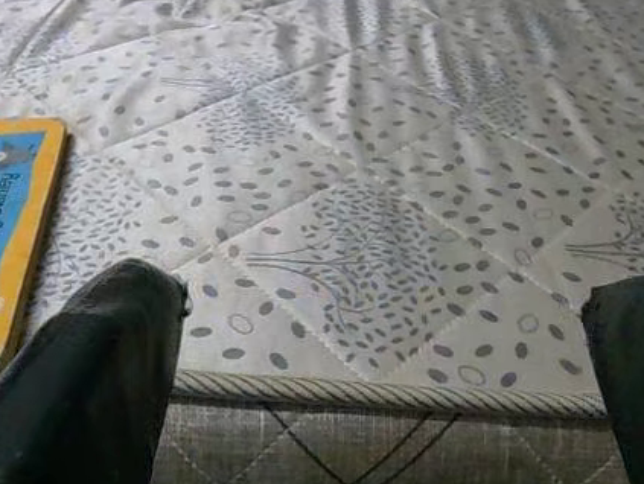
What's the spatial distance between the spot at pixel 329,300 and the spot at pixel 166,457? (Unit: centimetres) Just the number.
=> 9.2
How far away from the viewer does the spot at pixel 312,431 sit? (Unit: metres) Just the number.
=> 0.235
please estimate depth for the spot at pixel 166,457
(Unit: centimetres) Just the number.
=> 23.2
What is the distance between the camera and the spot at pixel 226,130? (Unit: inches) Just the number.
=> 14.1
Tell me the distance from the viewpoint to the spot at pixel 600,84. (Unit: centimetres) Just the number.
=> 44.4
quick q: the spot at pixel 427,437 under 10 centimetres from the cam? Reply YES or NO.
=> NO
